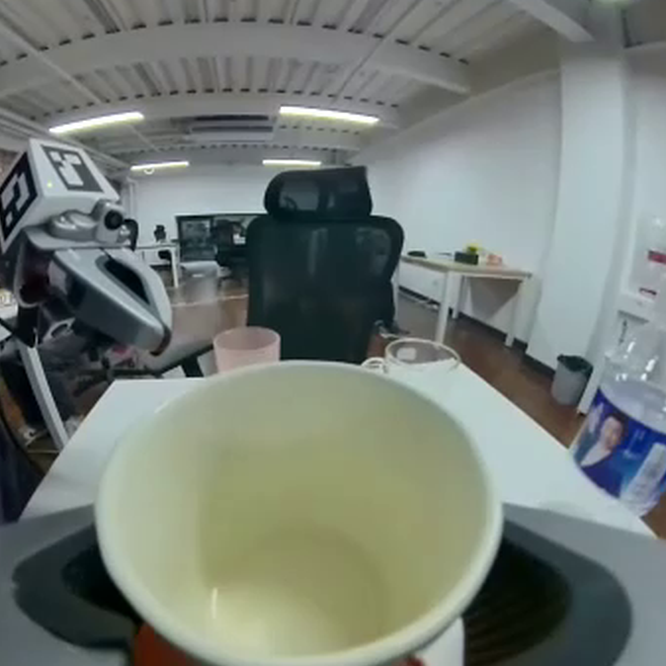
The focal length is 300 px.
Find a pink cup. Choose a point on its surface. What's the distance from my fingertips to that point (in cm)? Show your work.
Where the fingertips would meet: pixel (289, 496), depth ≈ 10.7 cm
Pink cup: pixel (236, 352), depth ≈ 31.7 cm
Ahead = object depth - fingertip depth = 31.7 - 10.7 = 21.0 cm
Right of the fingertips ≈ -7.1 cm
Down from the fingertips ≈ -5.7 cm
Straight-line distance = √(ahead² + right² + down²) = √(21.0² + (-7.1)² + (-5.7)²) = 22.9 cm
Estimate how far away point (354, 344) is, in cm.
89.0
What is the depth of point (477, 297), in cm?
299.0
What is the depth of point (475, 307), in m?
3.035
